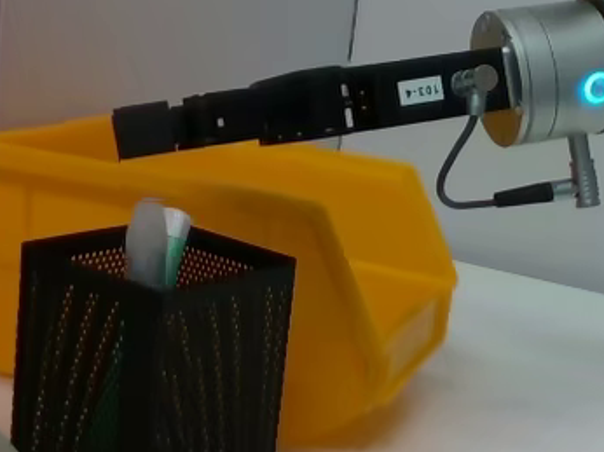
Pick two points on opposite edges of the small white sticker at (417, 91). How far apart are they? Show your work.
True size ≈ 1.7 cm
Endpoints: (398, 94), (443, 87)
Apparent size = √((443 − 398)² + (94 − 87)²) = 46 px
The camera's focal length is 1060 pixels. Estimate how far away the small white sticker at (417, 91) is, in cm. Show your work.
Distance = focal length × true size / apparent size = 1060 × 1.7 / 46 = 39.2 cm
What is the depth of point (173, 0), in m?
0.669
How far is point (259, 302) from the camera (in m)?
0.396
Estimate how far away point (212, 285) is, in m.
0.372
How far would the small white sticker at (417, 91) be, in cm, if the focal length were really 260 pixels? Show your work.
Distance = focal length × true size / apparent size = 260 × 1.7 / 46 = 9.6 cm
